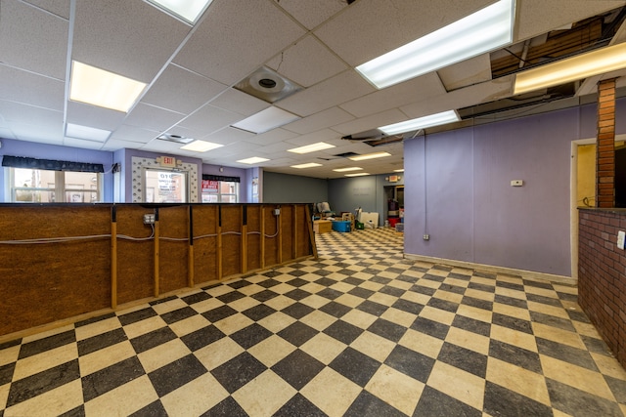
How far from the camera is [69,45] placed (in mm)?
2057

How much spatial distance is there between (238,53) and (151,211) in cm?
221

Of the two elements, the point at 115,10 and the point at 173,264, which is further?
the point at 173,264

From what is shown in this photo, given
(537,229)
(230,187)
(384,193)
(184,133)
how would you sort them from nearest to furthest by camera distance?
(537,229) < (184,133) < (230,187) < (384,193)

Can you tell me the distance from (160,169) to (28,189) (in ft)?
9.45

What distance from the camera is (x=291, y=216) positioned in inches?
191

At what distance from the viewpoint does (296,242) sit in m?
4.89

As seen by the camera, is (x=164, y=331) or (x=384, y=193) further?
(x=384, y=193)

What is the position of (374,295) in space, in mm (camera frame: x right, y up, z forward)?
(837, -1192, 2996)

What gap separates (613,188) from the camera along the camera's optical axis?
2717 mm

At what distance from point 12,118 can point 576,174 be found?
9398mm

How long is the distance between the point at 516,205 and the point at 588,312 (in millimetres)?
1975

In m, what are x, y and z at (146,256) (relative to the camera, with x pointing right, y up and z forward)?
(-2.14, -0.62, 2.81)

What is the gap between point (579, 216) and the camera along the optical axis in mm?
2865

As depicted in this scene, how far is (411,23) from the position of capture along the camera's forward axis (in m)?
1.79

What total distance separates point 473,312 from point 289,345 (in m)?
2.16

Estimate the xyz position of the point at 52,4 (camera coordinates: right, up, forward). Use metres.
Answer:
(-1.93, 1.51, 1.62)

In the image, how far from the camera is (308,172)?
10.9 meters

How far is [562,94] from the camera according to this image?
9.93 feet

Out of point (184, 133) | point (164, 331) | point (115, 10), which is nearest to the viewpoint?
point (115, 10)

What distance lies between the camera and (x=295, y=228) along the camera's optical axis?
481 cm

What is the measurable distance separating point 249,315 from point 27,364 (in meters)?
1.67

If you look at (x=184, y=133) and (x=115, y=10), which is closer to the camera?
(x=115, y=10)
